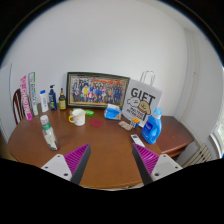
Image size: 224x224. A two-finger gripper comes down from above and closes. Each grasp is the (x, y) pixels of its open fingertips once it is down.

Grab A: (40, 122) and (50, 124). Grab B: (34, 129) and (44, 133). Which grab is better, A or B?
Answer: A

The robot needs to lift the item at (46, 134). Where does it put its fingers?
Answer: [[40, 126], [51, 122]]

